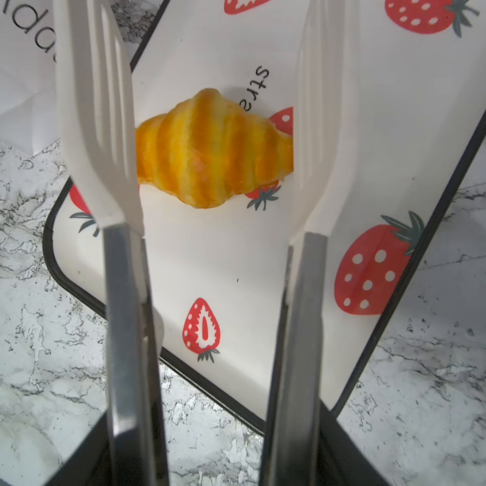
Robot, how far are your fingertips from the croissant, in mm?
Distance from the claw tips to the croissant is estimated at 137 millimeters.

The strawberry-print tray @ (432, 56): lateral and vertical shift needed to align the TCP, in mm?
Centering the claw on the strawberry-print tray means moving it 156 millimeters right and 110 millimeters up.

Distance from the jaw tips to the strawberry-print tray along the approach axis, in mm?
Ignoring sideways offset, the strawberry-print tray is ahead of the fingertips along the gripper's axis by 184 millimeters.

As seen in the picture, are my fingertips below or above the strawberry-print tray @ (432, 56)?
In the picture, the fingertips are below the strawberry-print tray @ (432, 56).

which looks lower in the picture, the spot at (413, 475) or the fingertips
The spot at (413, 475) is lower in the picture.

